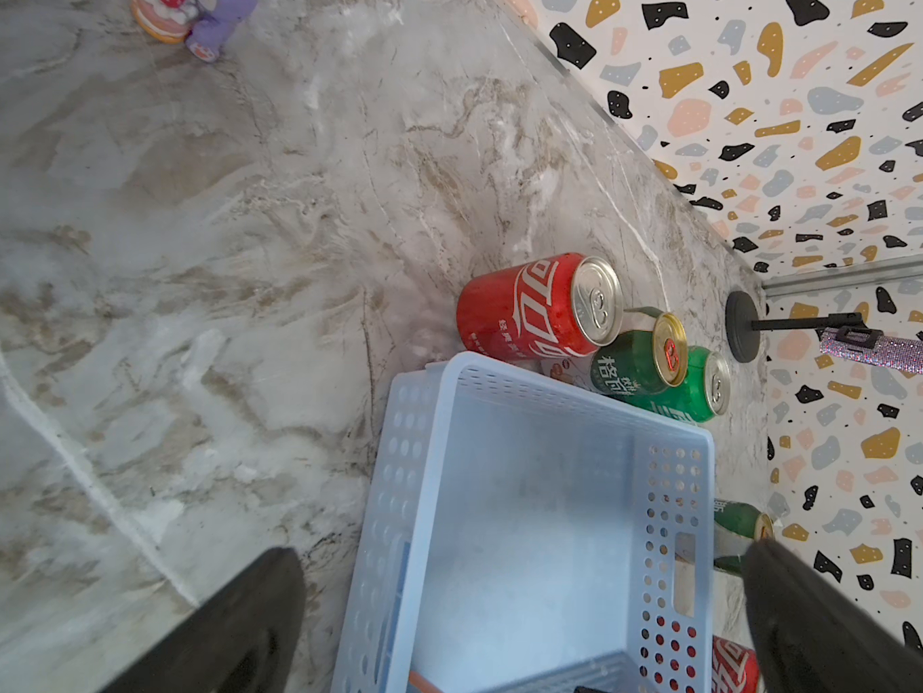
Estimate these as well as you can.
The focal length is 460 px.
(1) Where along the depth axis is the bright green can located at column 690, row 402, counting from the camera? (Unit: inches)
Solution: Roughly 15.4 inches from the viewpoint.
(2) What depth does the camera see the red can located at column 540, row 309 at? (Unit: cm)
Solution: 28.8 centimeters from the camera.
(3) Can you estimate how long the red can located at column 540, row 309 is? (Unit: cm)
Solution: around 12.0 centimeters
